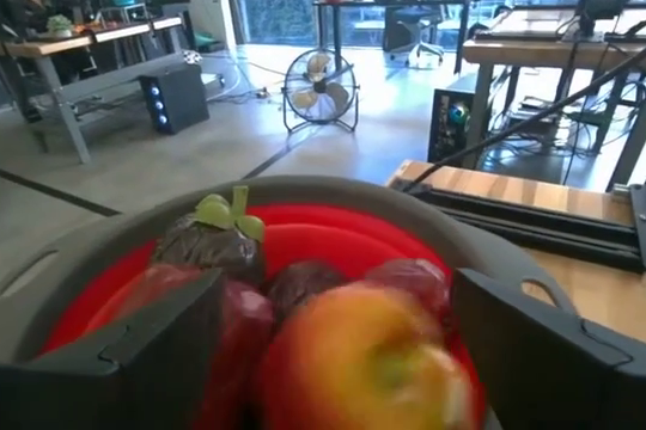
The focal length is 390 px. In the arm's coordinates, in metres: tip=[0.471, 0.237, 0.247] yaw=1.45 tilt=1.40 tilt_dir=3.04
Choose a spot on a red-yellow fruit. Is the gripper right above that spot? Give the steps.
Red-yellow fruit: at (367, 357)
Going straight down, the gripper lands at: (346, 288)
Gap right in the picture ≈ 0.004 m
Gap up in the picture ≈ -0.021 m
Picture right, in the arm's axes = (cos(yaw), sin(yaw)) = (cos(1.45), sin(1.45)) = (0.121, 0.993)
Picture up, in the arm's axes = (-sin(yaw), cos(yaw)) = (-0.993, 0.121)
Move = gap right × picture right + gap up × picture up = 0.004 × (0.121, 0.993) + (-0.021) × (-0.993, 0.121) = (0.021, 0.001) m
Target = tip + move = (0.471, 0.237) + (0.021, 0.001) = (0.492, 0.238) m
Distance to move = √(0.021² + 0.001²) = 0.021 m
Lined up (within 0.02 m)? 0.021 ≥ 0.02, so no
